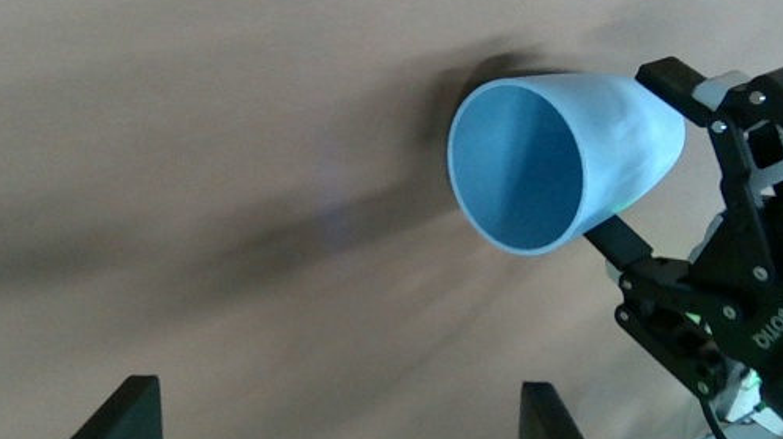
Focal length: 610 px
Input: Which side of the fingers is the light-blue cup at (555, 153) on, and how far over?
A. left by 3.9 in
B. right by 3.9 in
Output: B
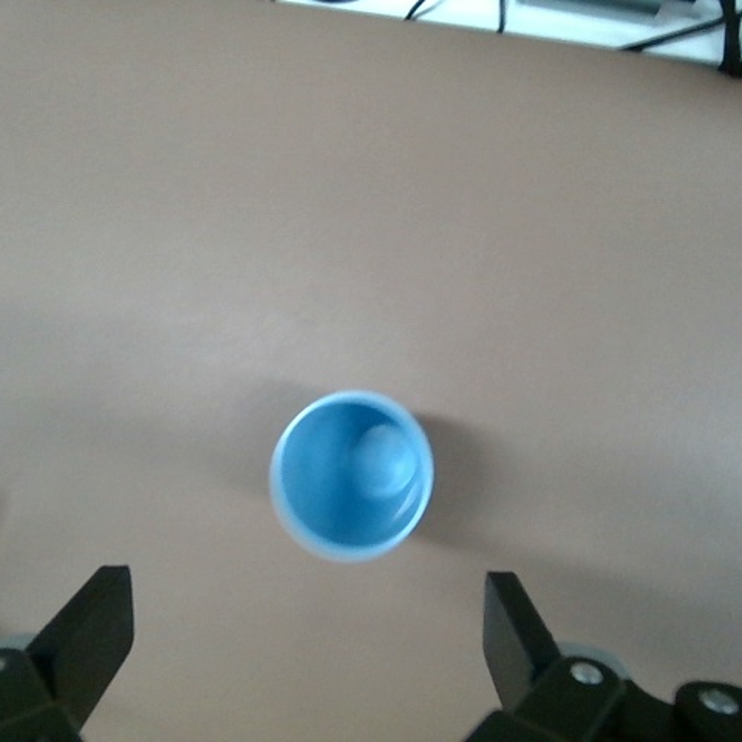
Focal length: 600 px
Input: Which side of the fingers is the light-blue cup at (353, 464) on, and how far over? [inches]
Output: right by 0.6 in
